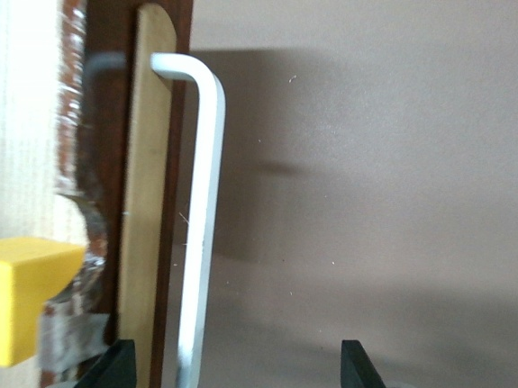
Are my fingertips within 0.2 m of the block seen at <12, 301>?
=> Yes.
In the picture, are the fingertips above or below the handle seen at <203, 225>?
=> Below.
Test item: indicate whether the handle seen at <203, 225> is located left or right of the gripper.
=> Left.
